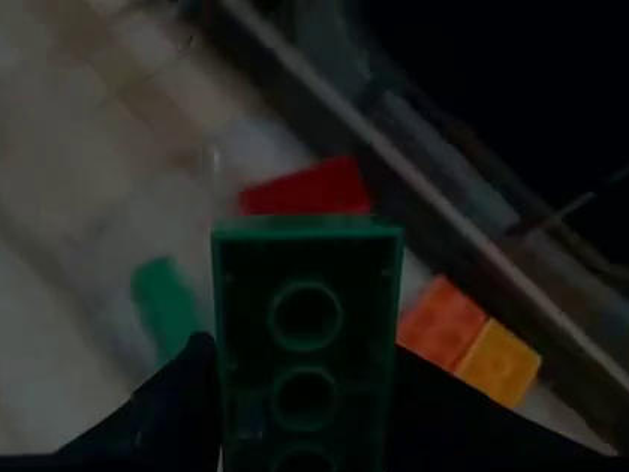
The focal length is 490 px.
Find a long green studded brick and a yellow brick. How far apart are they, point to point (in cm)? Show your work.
Long green studded brick: at (304, 268), depth: about 7.9 cm
Yellow brick: at (497, 367), depth: about 23.8 cm
Gap across the image: about 12.2 cm
Depth gap = 23.8 - 7.9 = 15.9 cm
Straight-line distance = sqrt(gap across the image^2 + depth gap^2) = sqrt(12.2^2 + 15.9^2) = 20.0 cm
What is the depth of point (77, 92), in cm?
29.7
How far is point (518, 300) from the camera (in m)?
0.242
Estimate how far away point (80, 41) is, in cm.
30.8
